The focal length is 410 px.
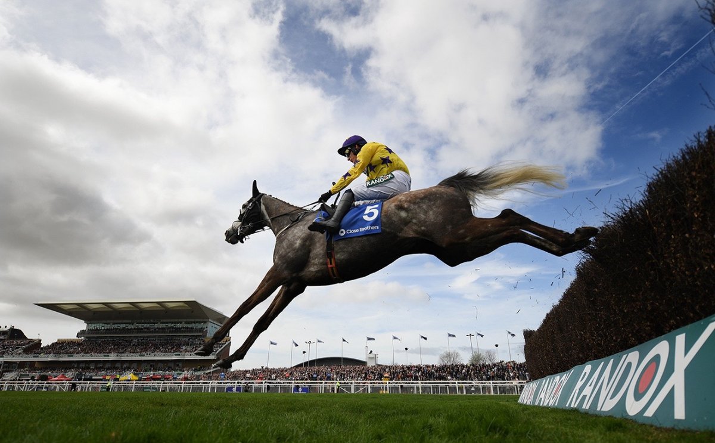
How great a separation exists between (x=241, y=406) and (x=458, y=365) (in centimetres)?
3155

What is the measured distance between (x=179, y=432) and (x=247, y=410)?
2.76m

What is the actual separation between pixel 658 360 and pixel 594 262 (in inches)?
121

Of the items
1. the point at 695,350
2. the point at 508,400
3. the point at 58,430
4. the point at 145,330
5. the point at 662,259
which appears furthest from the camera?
the point at 145,330

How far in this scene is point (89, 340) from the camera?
67.6 metres

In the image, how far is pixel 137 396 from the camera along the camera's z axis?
10992mm

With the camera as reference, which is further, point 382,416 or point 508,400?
point 508,400

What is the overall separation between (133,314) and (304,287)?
230 ft

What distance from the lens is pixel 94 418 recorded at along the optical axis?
12.9ft

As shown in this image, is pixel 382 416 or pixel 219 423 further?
pixel 382 416

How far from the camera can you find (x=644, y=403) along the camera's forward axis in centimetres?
391

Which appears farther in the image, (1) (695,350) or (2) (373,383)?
(2) (373,383)

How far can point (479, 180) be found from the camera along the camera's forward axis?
6441 mm

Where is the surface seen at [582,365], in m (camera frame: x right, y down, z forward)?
(3.73, 2.39, 6.84)

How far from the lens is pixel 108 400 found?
842 centimetres

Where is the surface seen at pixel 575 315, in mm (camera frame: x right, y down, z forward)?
(5321, 2300, 10070)

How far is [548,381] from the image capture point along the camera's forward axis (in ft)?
31.6

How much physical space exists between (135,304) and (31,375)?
47.3 ft

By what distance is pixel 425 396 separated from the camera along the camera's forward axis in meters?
17.3

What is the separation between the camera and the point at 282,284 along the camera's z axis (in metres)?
6.51

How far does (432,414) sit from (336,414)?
115 cm

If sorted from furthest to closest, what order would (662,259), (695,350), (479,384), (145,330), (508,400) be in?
1. (145,330)
2. (479,384)
3. (508,400)
4. (662,259)
5. (695,350)

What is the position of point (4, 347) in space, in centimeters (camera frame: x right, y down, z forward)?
(-5814, 2070, 6788)
